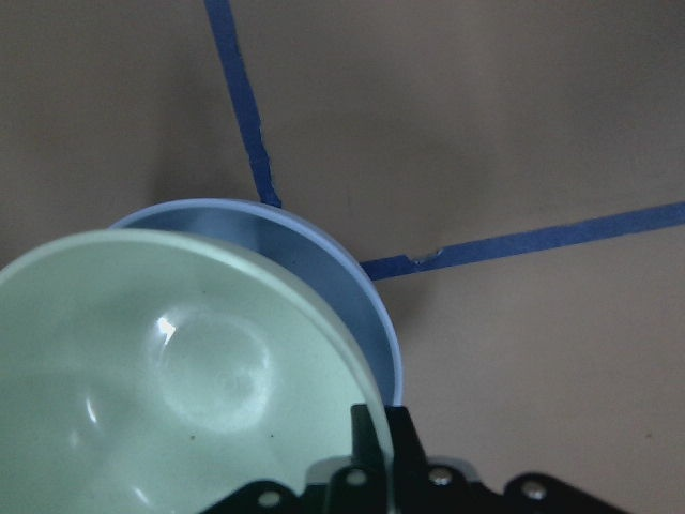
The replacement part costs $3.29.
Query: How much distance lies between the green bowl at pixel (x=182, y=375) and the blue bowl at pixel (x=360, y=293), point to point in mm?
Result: ~80 mm.
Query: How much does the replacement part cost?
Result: $3.29
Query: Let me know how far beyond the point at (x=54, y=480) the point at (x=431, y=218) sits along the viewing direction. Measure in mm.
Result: ~51 mm.
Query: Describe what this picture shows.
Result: A black gripper holds the rim of a pale green bowl above a blue bowl, on a plain surface marked with strips of blue tape.
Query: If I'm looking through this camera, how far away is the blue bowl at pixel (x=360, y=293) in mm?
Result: ~215 mm.
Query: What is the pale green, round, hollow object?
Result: It is a bowl.
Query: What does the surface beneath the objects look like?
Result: It is a plain, dull grey-brown surface with strips of blue tape on it.
